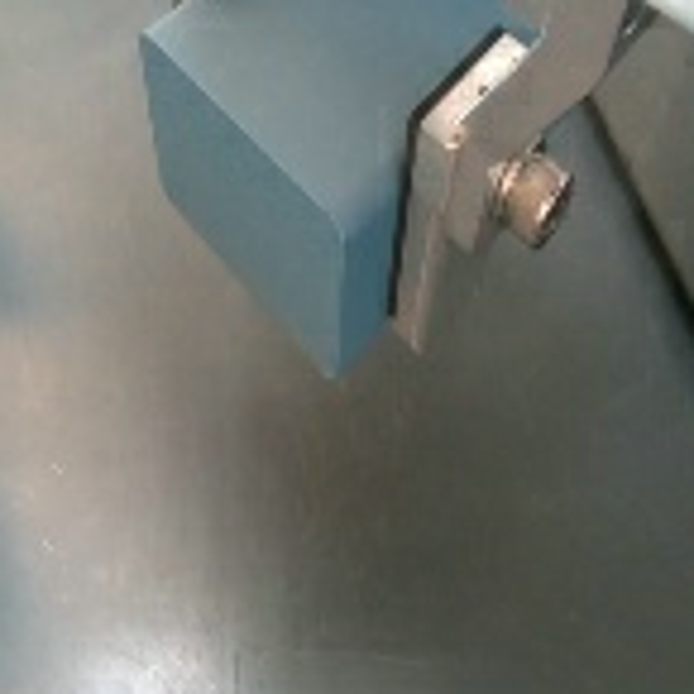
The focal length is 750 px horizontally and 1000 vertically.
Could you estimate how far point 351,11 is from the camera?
127 mm

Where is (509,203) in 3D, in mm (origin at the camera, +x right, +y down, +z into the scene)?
(23, -15, 107)

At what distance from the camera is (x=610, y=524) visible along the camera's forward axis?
19.8 centimetres

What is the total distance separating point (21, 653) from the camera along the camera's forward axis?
0.175 meters

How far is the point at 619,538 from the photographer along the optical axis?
0.644ft

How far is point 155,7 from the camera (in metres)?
0.267

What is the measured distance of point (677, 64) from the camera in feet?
0.757

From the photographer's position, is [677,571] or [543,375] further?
[543,375]

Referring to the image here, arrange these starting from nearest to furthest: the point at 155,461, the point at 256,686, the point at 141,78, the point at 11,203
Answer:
1. the point at 256,686
2. the point at 155,461
3. the point at 11,203
4. the point at 141,78

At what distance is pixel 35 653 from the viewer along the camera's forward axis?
17.5 centimetres

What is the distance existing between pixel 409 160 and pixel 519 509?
4.19 inches

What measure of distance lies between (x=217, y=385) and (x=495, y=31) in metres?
0.120

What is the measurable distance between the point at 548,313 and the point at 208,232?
0.119 m

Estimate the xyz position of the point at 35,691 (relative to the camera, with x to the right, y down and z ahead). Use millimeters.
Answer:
(-74, 61, 171)

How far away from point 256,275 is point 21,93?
15.8cm

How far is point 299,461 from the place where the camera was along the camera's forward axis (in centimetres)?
19.9

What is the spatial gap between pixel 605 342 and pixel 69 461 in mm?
152

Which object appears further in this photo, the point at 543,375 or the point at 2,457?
the point at 543,375

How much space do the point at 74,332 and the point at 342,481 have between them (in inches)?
3.30

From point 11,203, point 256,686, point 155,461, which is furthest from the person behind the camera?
point 11,203

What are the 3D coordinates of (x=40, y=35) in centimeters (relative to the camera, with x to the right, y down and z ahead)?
(-11.0, -8.4, 25.9)

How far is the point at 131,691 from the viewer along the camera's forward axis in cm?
17.3

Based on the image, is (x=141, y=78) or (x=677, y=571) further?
(x=141, y=78)
